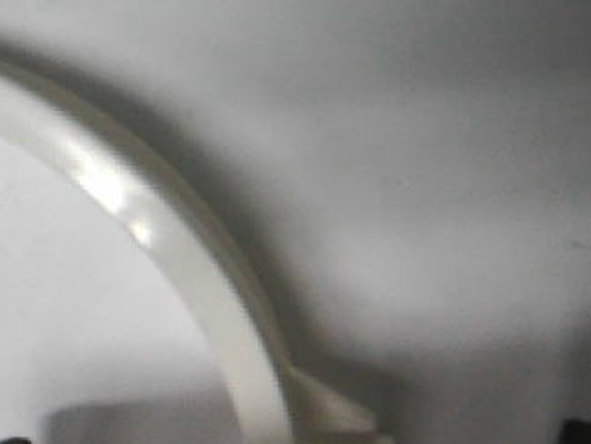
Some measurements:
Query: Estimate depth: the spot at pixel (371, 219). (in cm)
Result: 12.5 centimeters
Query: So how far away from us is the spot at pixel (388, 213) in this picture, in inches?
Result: 4.9 inches
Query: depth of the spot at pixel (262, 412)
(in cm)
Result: 10.8 centimeters
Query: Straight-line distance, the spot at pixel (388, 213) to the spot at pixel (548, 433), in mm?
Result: 39 millimeters
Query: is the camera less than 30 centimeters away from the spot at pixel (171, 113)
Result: Yes
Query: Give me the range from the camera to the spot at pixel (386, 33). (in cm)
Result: 12.2 centimeters
